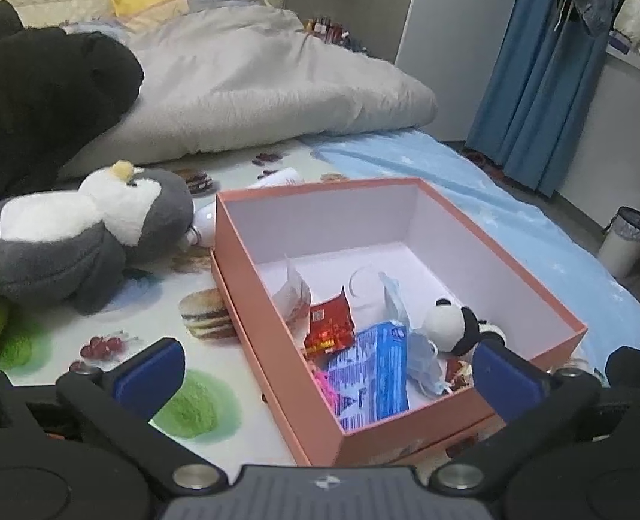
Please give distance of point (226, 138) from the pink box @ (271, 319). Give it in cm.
48.3 cm
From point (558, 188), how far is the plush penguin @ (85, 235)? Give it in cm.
245.6 cm
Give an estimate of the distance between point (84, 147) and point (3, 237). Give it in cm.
22.6 cm
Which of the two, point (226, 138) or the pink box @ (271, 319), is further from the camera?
point (226, 138)
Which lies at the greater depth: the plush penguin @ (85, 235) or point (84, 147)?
point (84, 147)
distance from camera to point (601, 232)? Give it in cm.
204.6 cm
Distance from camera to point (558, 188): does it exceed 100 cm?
yes
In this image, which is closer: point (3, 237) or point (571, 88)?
point (3, 237)
